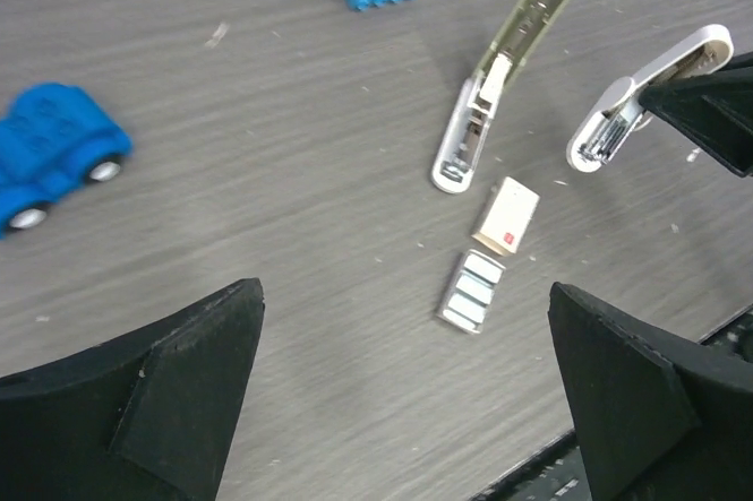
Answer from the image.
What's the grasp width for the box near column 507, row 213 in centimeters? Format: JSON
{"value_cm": 3.5}
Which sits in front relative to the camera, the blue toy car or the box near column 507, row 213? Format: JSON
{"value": "blue toy car"}
